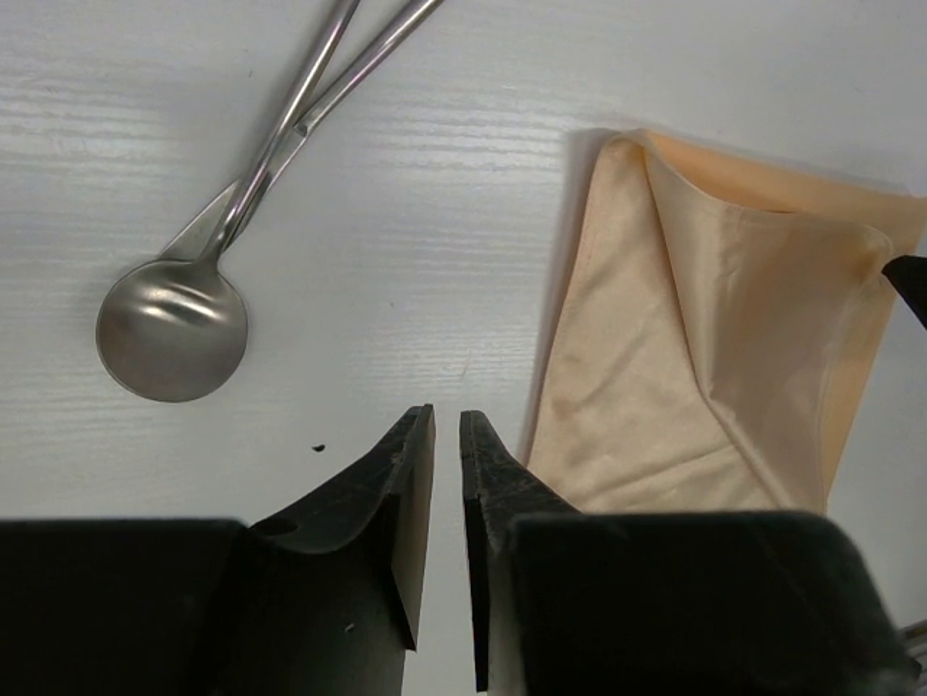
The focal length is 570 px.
What is the remaining forward travel for the fingers to reach the utensils near column 290, row 129?
[a] 0.5 inches [b] 2.2 inches [c] 4.5 inches [d] 1.1 inches
[c]
Give me the depth of the spoon near column 171, row 331.
[a] 4.6 inches [b] 7.9 inches
[b]
do i go right to grab the spoon near column 171, row 331?
[a] No [b] Yes
[a]
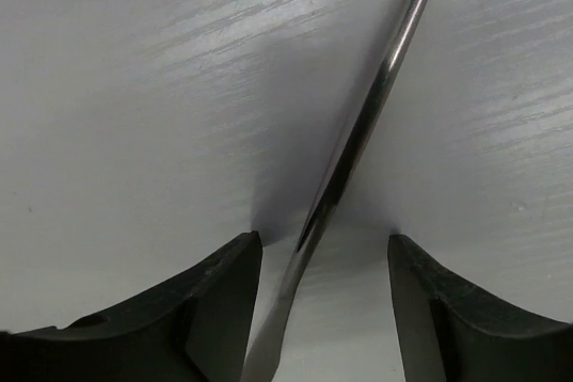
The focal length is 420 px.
What is the remaining forward travel for the fingers to reach the loose utensil near column 368, row 120?
0.6 inches
do i go right to grab the loose utensil near column 368, row 120?
[a] No [b] Yes
[b]
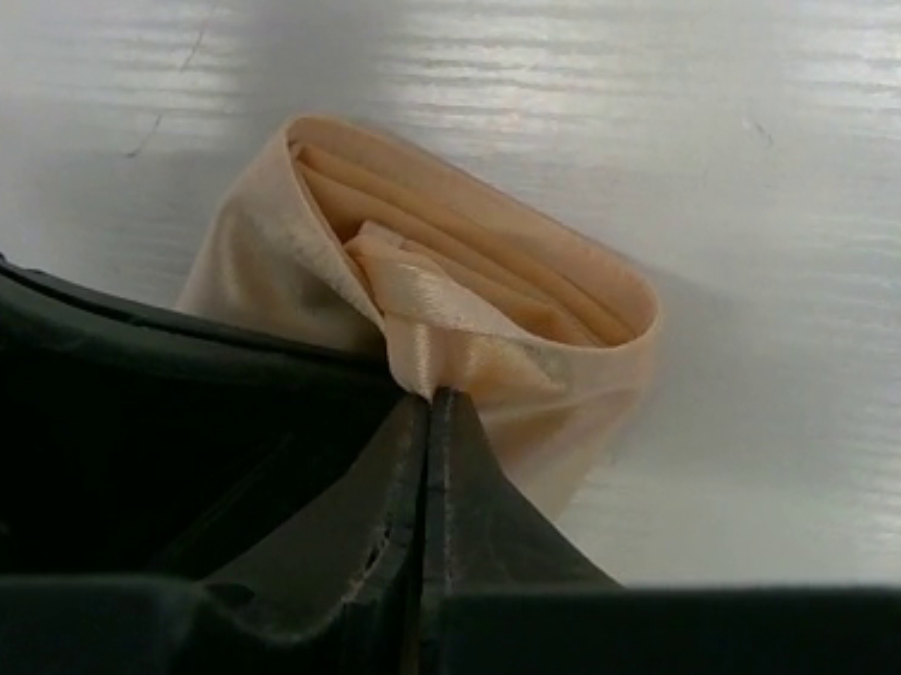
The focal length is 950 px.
What is the remaining forward travel for the fingers to reach the facing lip near column 416, row 347?
0.4 inches
